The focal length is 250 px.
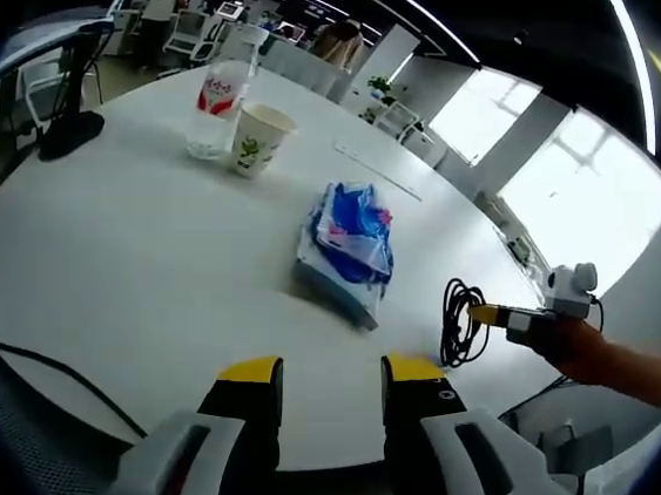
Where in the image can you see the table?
[126, 264]

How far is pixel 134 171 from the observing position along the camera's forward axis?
0.640 ft

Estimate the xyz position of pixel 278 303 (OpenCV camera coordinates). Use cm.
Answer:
(-4.5, 4.8, 20.7)

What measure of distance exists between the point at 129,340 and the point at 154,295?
0.136ft

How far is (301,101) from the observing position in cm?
68.4

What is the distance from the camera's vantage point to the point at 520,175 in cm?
224.8

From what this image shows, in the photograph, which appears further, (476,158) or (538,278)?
(476,158)

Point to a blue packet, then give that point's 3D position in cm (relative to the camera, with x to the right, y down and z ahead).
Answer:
[350,251], at (2.2, 0.4, 27.1)

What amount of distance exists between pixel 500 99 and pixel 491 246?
3435 millimetres

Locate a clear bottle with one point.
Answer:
(218, 103)

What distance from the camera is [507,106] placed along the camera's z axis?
8.215ft

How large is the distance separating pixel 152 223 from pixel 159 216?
0.011 metres

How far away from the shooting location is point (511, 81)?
2.447m

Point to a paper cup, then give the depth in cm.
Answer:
(258, 141), 25.5 cm

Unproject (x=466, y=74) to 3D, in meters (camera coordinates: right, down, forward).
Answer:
(2.559, -3.286, 3.310)

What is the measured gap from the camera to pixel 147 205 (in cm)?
18.5

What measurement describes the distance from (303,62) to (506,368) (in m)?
1.326

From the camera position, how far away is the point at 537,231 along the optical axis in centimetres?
197.5

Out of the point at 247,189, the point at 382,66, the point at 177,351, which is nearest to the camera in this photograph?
the point at 177,351

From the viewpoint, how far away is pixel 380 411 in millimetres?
184

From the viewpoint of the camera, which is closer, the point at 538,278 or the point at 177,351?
the point at 177,351
